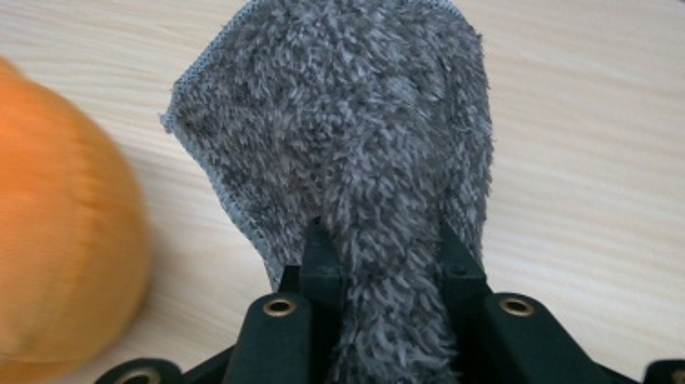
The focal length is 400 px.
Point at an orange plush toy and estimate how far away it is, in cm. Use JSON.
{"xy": [53, 239], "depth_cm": 14.4}
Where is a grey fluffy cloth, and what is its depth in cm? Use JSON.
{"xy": [327, 115], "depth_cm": 9.5}
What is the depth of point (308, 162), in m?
0.10
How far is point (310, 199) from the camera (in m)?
0.10
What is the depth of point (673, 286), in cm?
20.8
